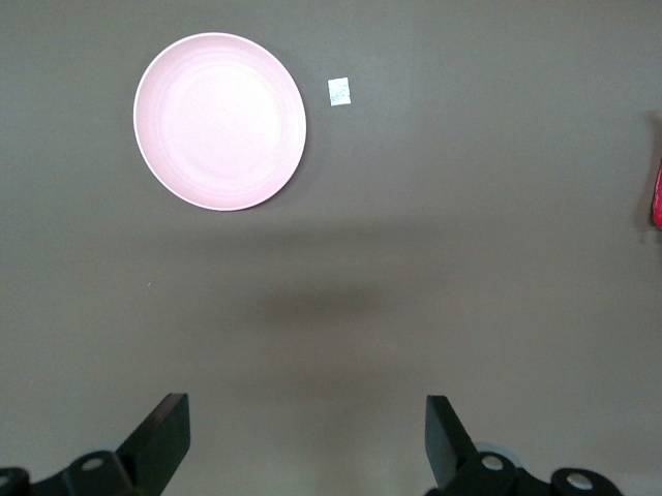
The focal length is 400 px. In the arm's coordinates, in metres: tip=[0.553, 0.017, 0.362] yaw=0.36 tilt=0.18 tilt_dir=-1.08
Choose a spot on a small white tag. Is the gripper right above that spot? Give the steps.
Small white tag: at (338, 87)
Going straight down, the gripper lands at: (318, 224)
Gap right in the picture ~ 0.030 m
Gap up in the picture ~ 0.167 m
Picture right, in the arm's axes = (cos(yaw), sin(yaw)) = (cos(0.36), sin(0.36)) = (0.936, 0.352)
Picture up, in the arm's axes = (-sin(yaw), cos(yaw)) = (-0.352, 0.936)
Move = gap right * picture right + gap up * picture up = 0.030 * (0.936, 0.352) + 0.167 * (-0.352, 0.936) = (-0.031, 0.167) m
Target = tip + move = (0.553, 0.017) + (-0.031, 0.167) = (0.522, 0.184) m
Length of the move = sqrt((-0.031)**2 + 0.167**2) = 0.170 m
Lined up (within 0.02 m)? 0.170 >= 0.02, so no
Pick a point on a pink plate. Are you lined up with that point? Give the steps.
Pink plate: at (219, 114)
Going straight down, the gripper lands at: (318, 224)
Gap right in the picture ~ -0.114 m
Gap up in the picture ~ 0.139 m
Picture right, in the arm's axes = (cos(yaw), sin(yaw)) = (cos(0.36), sin(0.36)) = (0.936, 0.352)
Picture up, in the arm's axes = (-sin(yaw), cos(yaw)) = (-0.352, 0.936)
Move = gap right * picture right + gap up * picture up = -0.114 * (0.936, 0.352) + 0.139 * (-0.352, 0.936) = (-0.156, 0.090) m
Target = tip + move = (0.553, 0.017) + (-0.156, 0.090) = (0.397, 0.107) m
Length of the move = sqrt((-0.156)**2 + 0.090**2) = 0.180 m
Lined up (within 0.02 m)? 0.180 >= 0.02, so no
